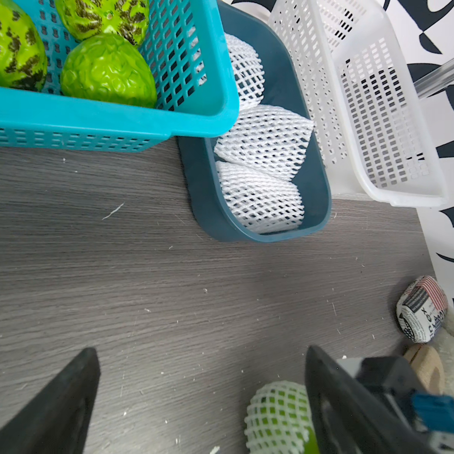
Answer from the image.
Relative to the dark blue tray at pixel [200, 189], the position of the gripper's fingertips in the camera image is lower.
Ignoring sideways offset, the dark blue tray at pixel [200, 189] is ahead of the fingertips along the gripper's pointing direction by 0.158 metres.
